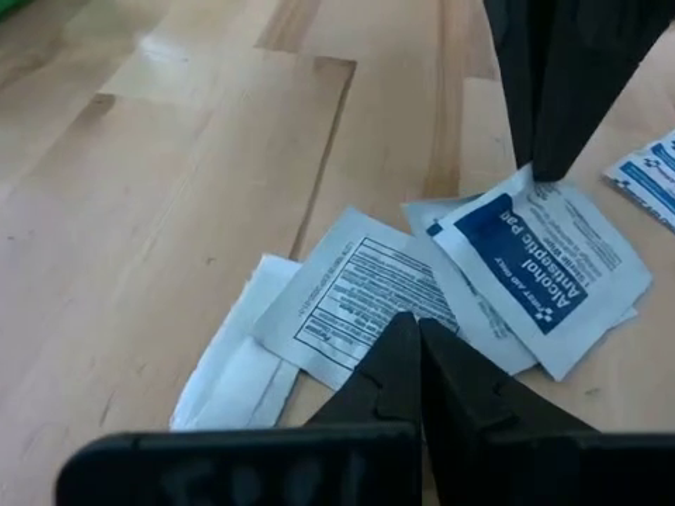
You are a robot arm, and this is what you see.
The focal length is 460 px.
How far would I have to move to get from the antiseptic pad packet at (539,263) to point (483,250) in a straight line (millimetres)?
About 16 millimetres apart.
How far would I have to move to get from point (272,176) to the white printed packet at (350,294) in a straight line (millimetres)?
About 50 millimetres apart.
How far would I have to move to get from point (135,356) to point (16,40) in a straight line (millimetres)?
About 156 millimetres apart.
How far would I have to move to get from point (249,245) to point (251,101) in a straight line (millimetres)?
About 66 millimetres apart.
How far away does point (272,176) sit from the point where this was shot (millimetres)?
Approximately 146 millimetres.
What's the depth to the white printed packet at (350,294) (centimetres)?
Depth: 12 centimetres.
